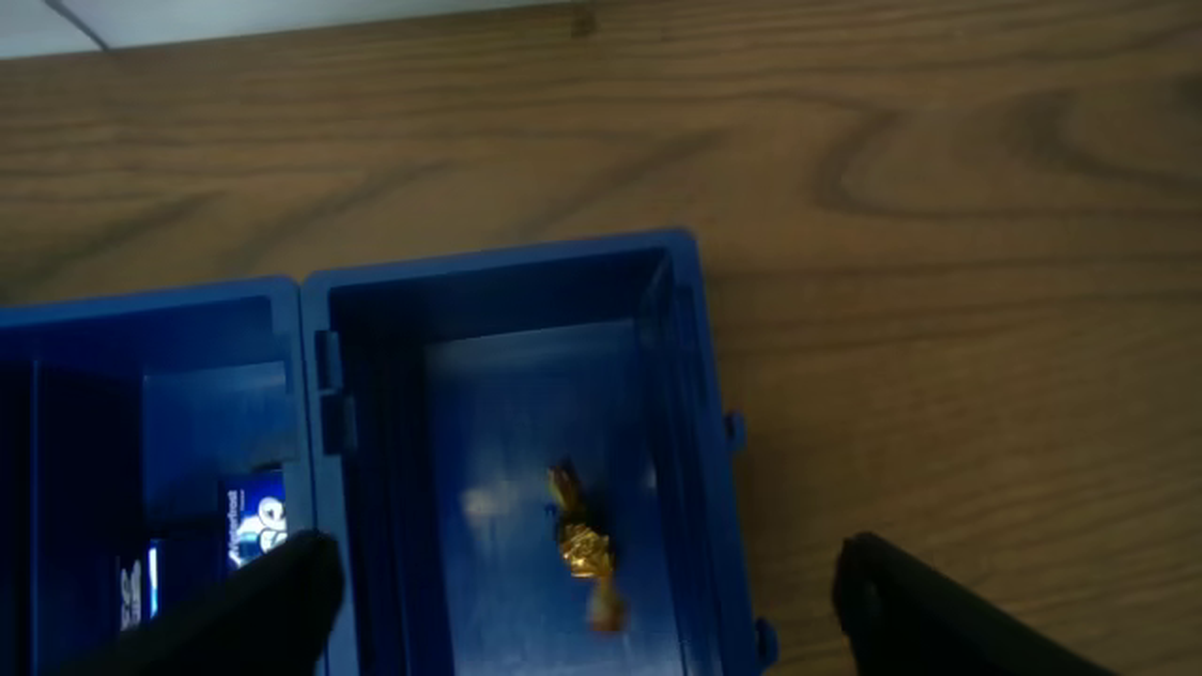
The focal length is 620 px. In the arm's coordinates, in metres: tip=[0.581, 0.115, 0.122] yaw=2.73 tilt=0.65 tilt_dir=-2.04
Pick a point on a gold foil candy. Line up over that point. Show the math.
Gold foil candy: pixel (577, 545)
Spot straight below the gripper: (584, 478)
Offset right in the picture ≈ -0.002 m
Offset up in the picture ≈ -0.022 m
Picture right, in the arm's axes = (cos(yaw), sin(yaw)) = (cos(2.73), sin(2.73)) = (-0.916, 0.400)
Picture up, in the arm's axes = (-sin(yaw), cos(yaw)) = (-0.400, -0.916)
Move = offset right · picture right + offset up · picture up = -0.002 · (-0.916, 0.400) + (-0.022) · (-0.400, -0.916) = (0.011, 0.019) m
Target = tip + move = (0.581, 0.115) + (0.011, 0.019) = (0.592, 0.134) m
Distance to move = √(0.011² + 0.019²) = 0.022 m
Lined up before moving (within 0.02 m)? 0.022 ≥ 0.02, so no
